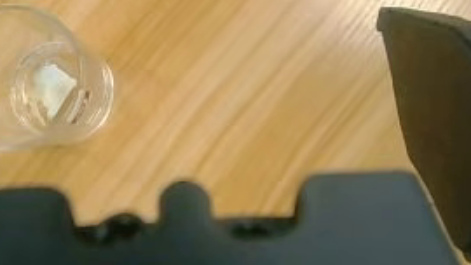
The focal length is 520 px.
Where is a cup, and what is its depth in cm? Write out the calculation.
Pixel: (42, 86)
Edges: (29, 5), (45, 145)
Apparent size = sqrt((45 - 29)^2 + (145 - 5)^2) = 141 px
Physical size: about 9.2 cm
Depth = focal length * physical size / apparent size = 520 * 9.2 / 141 = 33.9 cm
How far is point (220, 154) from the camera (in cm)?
31.6
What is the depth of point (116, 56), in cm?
33.0
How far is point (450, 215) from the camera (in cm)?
9.2
